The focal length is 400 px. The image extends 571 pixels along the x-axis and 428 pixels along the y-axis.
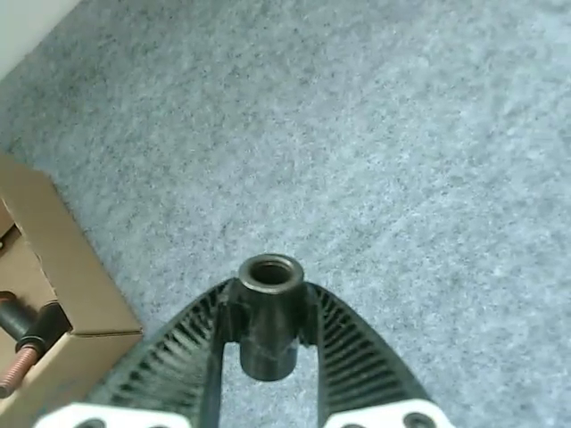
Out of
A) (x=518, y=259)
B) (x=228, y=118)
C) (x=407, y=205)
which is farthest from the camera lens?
(x=228, y=118)

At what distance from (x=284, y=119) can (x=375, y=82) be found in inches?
2.17

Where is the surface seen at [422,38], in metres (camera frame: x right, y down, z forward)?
(0.068, -0.094, 0.217)

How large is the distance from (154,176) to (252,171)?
70mm

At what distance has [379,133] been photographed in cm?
21.3

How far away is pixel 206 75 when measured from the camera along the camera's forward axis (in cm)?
26.4

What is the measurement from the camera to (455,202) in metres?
0.191

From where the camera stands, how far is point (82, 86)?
11.98 inches

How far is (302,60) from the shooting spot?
240 millimetres

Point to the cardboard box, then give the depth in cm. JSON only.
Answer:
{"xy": [53, 258], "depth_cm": 22.2}

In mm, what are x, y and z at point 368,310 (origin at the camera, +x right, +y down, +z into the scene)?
(35, 46, 194)

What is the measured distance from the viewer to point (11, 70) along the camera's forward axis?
344 millimetres

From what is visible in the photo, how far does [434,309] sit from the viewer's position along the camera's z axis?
0.604 ft

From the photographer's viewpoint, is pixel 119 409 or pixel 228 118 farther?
pixel 228 118

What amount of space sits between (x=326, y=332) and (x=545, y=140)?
0.148 m

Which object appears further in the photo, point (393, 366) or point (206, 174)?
point (206, 174)

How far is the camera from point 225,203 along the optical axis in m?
0.236

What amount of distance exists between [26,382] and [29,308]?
93mm
